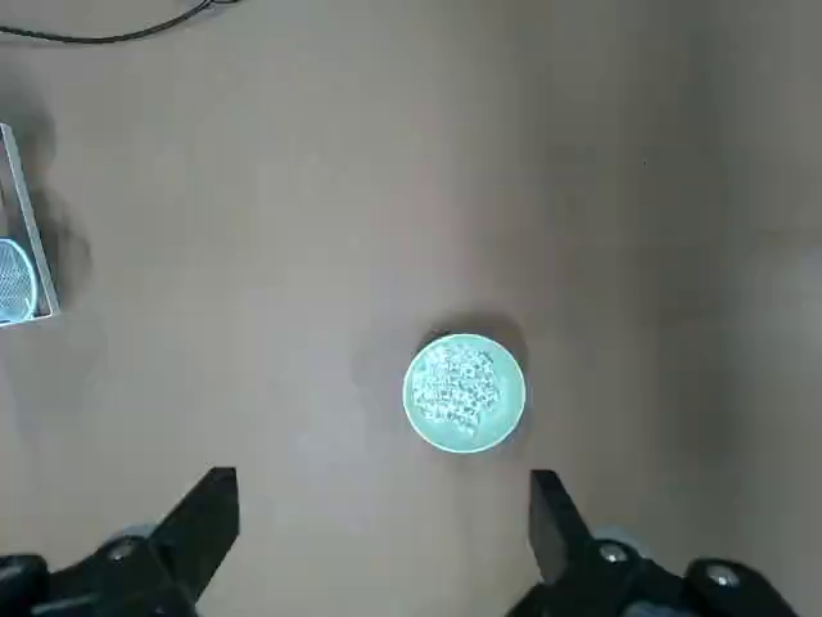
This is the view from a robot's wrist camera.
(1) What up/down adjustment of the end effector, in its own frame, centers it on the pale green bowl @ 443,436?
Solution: down by 5.5 inches
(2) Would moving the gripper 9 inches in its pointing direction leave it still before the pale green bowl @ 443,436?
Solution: yes
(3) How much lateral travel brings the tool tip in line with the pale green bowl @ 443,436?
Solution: right by 1.4 inches
